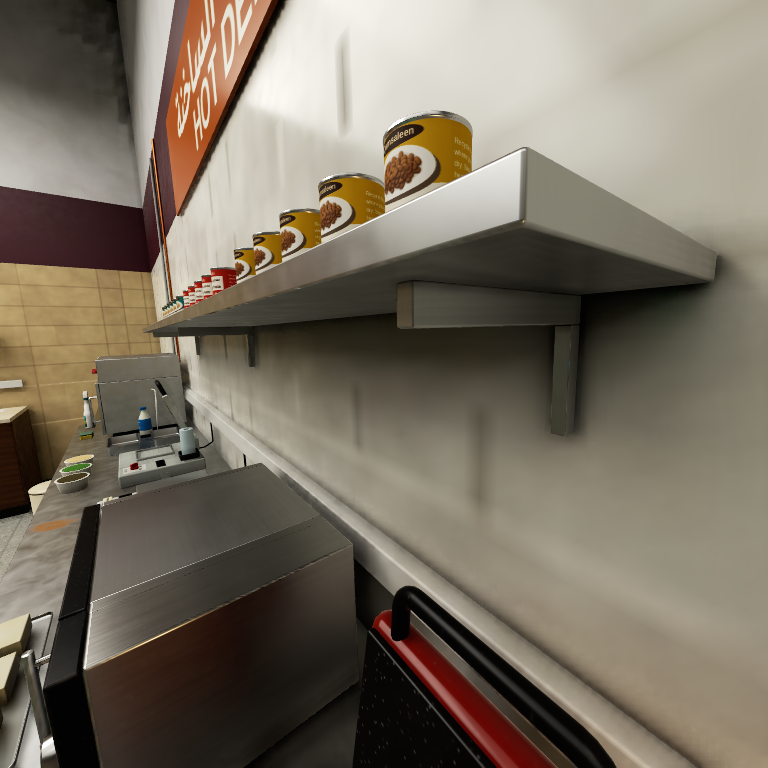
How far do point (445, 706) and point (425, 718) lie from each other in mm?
24

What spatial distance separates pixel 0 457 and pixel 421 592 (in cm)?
421.1

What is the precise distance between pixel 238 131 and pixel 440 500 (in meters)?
1.207

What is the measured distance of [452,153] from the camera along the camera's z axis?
10.23 inches

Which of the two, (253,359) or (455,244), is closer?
(455,244)

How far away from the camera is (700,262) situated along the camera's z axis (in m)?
0.222

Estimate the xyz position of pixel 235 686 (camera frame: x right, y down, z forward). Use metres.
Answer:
(-0.211, 0.430, 0.482)

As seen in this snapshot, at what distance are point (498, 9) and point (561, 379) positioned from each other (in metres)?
0.395

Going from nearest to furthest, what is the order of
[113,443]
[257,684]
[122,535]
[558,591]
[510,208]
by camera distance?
[510,208] → [558,591] → [257,684] → [122,535] → [113,443]

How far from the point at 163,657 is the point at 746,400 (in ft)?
2.144

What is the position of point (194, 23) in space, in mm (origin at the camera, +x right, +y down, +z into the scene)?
(-678, -1289, 1213)

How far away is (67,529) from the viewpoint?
117.7 centimetres

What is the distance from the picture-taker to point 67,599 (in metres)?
0.478

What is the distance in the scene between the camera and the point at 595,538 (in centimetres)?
34.2

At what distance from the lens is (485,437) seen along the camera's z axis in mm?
435

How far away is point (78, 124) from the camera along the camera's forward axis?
3469 mm

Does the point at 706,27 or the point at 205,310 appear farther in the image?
the point at 205,310

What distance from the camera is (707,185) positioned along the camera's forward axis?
250 mm

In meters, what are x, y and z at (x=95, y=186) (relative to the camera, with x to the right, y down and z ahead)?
(-3.057, -2.093, 3.595)

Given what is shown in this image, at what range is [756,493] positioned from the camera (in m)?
0.248

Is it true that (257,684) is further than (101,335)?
No

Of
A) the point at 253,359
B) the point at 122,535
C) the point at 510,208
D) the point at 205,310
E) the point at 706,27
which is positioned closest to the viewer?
the point at 510,208

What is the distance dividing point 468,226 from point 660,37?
31.9cm
